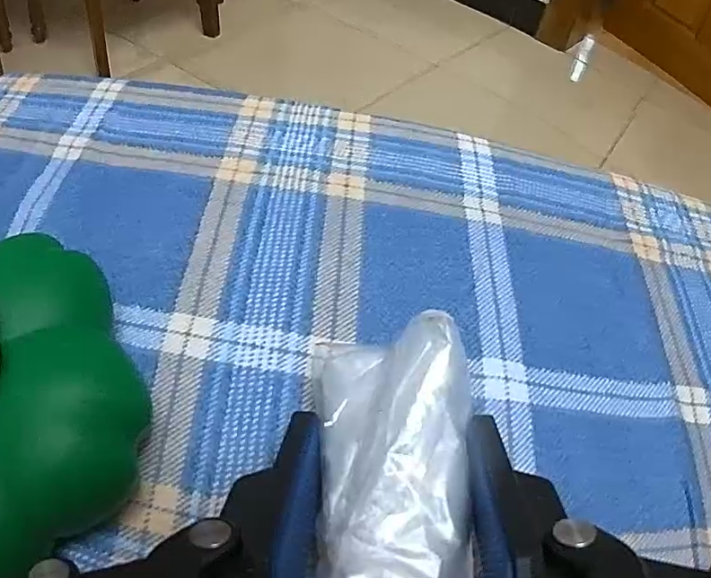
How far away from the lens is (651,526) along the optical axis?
0.404 feet

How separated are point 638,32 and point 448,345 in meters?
2.068

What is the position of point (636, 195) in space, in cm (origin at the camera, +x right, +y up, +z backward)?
(11.8, 4.0, -21.0)

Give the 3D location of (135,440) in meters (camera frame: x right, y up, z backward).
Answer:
(-0.048, -0.032, -0.110)

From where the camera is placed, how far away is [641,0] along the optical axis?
159.5 cm

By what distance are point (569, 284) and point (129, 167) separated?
157 millimetres

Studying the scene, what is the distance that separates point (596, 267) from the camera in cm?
18.0

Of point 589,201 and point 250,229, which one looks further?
point 589,201

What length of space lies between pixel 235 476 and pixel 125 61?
4.544 feet

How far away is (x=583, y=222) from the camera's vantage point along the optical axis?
0.635 feet

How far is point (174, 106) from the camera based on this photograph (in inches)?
8.07

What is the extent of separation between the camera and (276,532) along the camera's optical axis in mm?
78

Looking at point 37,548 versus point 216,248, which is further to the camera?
point 216,248

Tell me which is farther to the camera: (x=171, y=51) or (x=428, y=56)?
(x=428, y=56)

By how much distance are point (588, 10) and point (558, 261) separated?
183.0 centimetres

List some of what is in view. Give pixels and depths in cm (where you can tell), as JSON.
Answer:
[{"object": "crumpled clear plastic bag", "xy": [394, 503]}, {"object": "blue plaid cloth", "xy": [586, 323], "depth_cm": 16.4}]

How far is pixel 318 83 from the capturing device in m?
1.249

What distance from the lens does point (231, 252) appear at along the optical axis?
0.164 m
